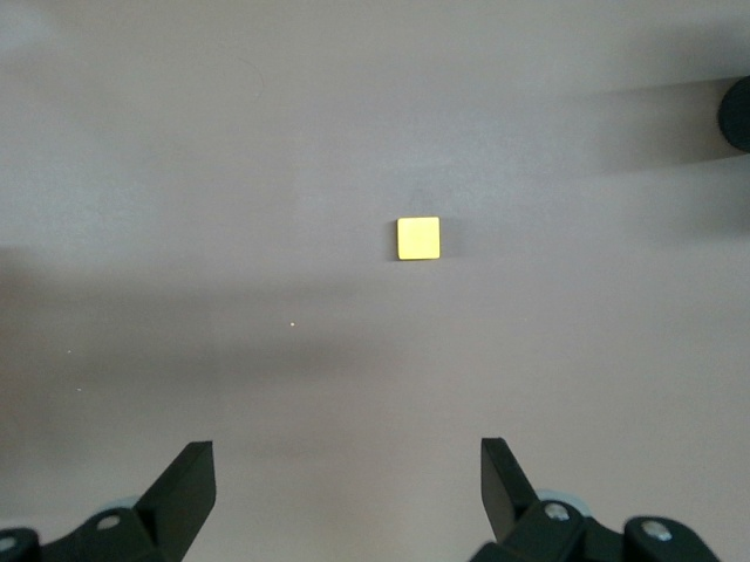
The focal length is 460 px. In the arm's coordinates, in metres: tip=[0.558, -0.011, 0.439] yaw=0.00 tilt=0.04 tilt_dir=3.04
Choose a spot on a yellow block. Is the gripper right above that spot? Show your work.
Yellow block: pixel (417, 231)
Spot straight below the gripper: (378, 290)
Gap right in the image ≈ 0.049 m
Gap up in the image ≈ 0.078 m
Image right, in the arm's axes = (cos(yaw), sin(yaw)) = (cos(0.00), sin(0.00)) = (1.000, 0.000)
Image up, in the arm's axes = (-sin(yaw), cos(yaw)) = (0.000, 1.000)
Move = gap right * image right + gap up * image up = 0.049 * (1.000, 0.000) + 0.078 * (0.000, 1.000) = (0.049, 0.078) m
Target = tip + move = (0.558, -0.011) + (0.049, 0.078) = (0.607, 0.067) m
Distance to move = sqrt(0.049^2 + 0.078^2) = 0.092 m
Lined up (within 0.02 m)? 0.092 >= 0.02, so no
